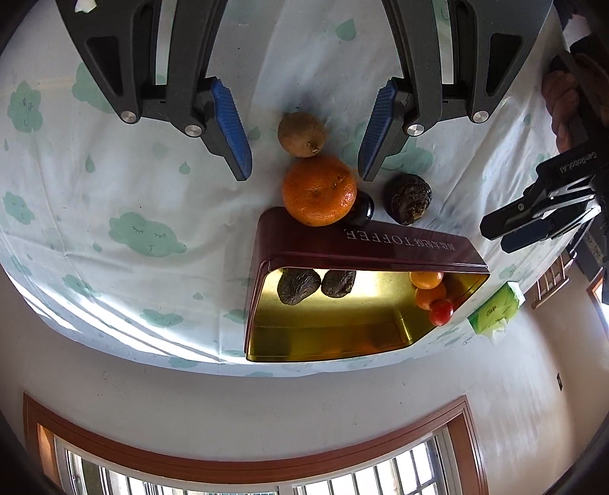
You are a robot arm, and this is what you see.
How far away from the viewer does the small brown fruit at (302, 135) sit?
10.6 centimetres

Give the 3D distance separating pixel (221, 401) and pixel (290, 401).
18.0 centimetres

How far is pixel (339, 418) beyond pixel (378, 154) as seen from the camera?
41.1 centimetres

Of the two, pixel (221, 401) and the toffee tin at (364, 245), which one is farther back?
pixel (221, 401)

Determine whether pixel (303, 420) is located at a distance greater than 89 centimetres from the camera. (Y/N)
N

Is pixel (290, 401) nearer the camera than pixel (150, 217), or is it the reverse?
pixel (150, 217)

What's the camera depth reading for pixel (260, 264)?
13.5 centimetres

